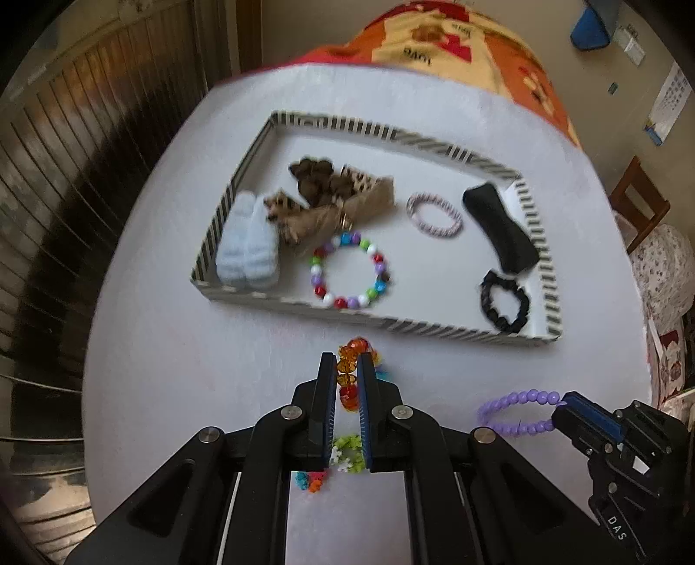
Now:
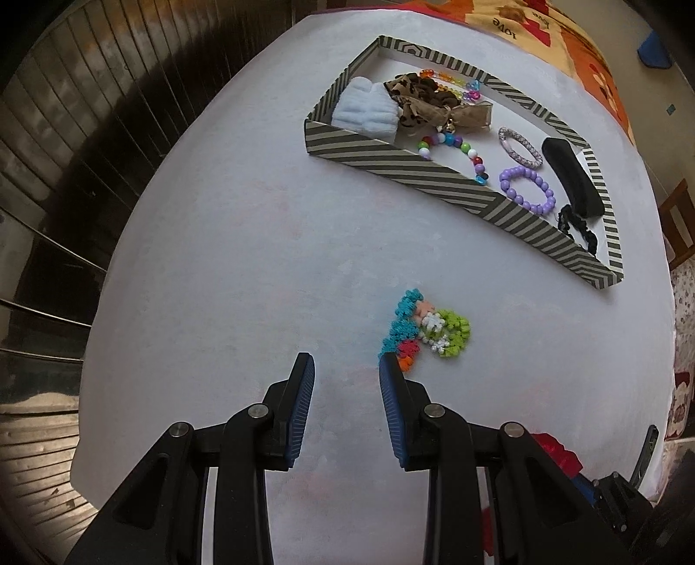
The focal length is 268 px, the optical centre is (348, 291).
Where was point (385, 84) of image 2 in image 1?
[265, 202]
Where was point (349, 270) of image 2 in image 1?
[260, 413]
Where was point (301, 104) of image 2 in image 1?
[199, 230]
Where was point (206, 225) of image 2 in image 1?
[144, 380]
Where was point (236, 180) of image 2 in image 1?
[156, 334]
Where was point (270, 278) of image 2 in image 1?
[202, 426]
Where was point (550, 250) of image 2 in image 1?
[467, 338]
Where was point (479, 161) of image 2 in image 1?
[379, 260]
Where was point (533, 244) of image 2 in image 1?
[446, 337]
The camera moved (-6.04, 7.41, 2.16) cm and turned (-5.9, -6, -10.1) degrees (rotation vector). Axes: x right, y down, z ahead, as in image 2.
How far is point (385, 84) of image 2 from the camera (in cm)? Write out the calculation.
Match in image 1: (265, 202)
Lens distortion: too large to triangulate
Depth ≈ 17.4 cm
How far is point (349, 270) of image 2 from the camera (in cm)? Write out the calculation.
Match in image 1: (260, 413)
Lens distortion: too large to triangulate
Depth ≈ 17.1 cm
